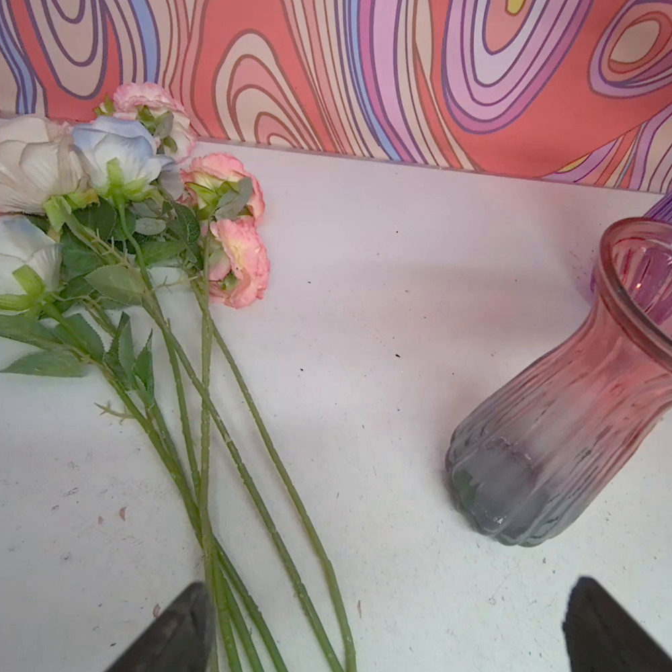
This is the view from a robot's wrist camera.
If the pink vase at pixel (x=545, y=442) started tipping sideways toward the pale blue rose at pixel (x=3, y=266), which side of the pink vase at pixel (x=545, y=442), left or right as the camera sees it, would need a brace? left
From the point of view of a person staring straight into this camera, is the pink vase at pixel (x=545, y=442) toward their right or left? left
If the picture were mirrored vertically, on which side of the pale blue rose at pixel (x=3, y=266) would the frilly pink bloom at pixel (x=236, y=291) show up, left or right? right
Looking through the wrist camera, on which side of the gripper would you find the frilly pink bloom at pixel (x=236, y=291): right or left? left
